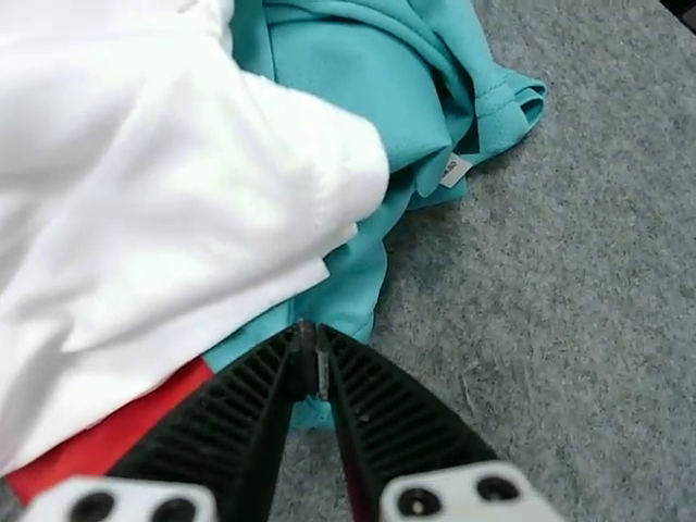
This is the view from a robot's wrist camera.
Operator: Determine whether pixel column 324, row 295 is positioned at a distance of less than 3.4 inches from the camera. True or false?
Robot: false
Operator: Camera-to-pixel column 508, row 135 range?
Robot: around 6.3 inches
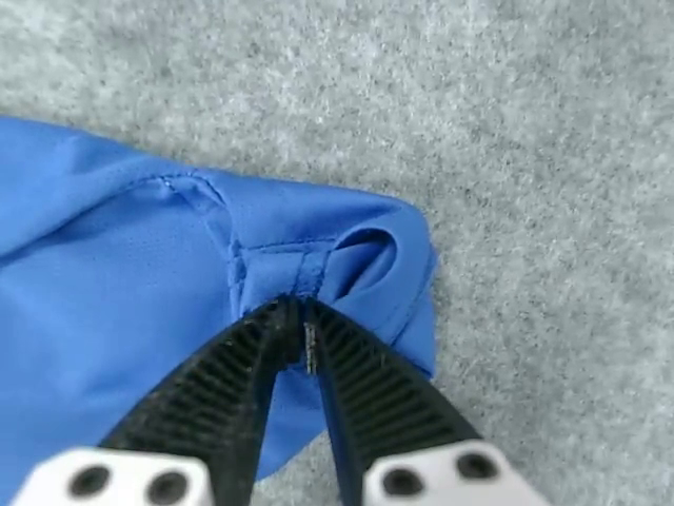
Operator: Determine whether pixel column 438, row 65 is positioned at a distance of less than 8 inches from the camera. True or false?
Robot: true
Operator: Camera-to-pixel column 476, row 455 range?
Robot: around 3.1 inches
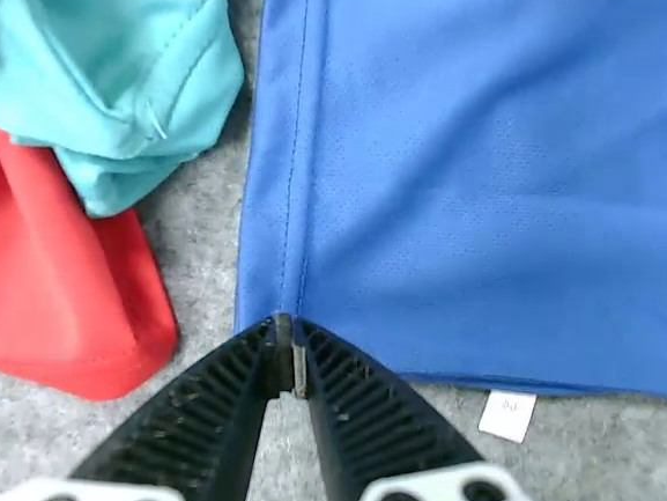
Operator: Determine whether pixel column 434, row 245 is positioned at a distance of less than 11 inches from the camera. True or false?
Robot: true
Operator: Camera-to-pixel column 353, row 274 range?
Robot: around 5.8 inches
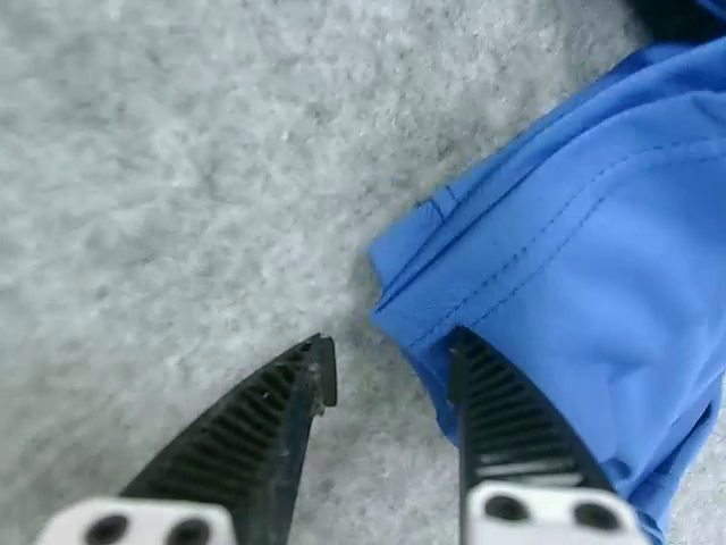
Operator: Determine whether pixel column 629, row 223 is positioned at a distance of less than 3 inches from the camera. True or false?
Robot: false
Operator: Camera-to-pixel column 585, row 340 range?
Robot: around 5.4 inches
